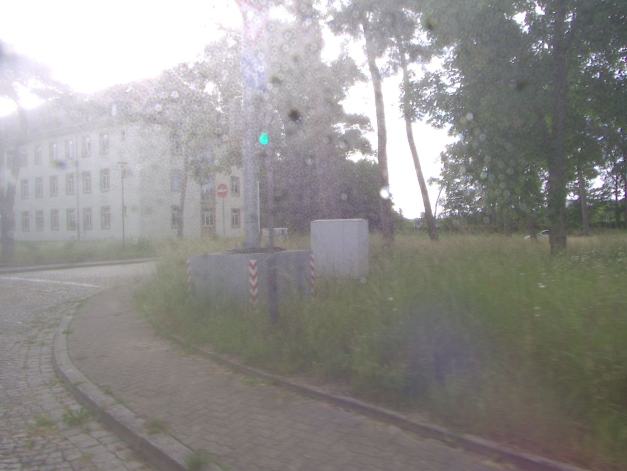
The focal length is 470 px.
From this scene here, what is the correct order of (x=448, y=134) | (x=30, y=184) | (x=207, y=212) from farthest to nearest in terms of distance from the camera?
(x=30, y=184) → (x=207, y=212) → (x=448, y=134)

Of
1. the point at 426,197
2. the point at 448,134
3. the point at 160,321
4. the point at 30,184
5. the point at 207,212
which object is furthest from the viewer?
the point at 30,184

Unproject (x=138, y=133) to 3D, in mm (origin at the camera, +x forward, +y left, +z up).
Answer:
(44865, 16109, 9133)

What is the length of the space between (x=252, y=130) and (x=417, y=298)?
12.7 feet

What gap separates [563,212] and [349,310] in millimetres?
13104

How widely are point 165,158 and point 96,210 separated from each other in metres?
8.86

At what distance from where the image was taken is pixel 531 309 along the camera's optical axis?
14.4ft

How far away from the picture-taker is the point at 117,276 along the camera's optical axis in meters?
18.3

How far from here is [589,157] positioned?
1668cm

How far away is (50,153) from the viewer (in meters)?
53.2

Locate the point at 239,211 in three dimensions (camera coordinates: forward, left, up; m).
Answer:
(55.72, 8.64, 2.71)

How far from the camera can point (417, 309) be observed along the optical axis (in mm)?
5182

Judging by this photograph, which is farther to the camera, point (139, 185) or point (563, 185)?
point (139, 185)

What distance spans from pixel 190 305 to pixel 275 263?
206 cm

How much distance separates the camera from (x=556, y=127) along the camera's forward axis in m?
15.8

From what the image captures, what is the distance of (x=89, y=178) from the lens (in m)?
49.6

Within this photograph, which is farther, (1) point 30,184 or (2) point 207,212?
(1) point 30,184

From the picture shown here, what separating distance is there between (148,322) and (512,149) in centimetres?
1303

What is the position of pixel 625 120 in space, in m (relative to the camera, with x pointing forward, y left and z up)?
(14.34, -10.04, 3.55)

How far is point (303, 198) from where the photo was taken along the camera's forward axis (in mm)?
24206

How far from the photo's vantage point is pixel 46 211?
53.7m

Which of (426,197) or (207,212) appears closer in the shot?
(426,197)

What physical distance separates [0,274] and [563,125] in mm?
22457
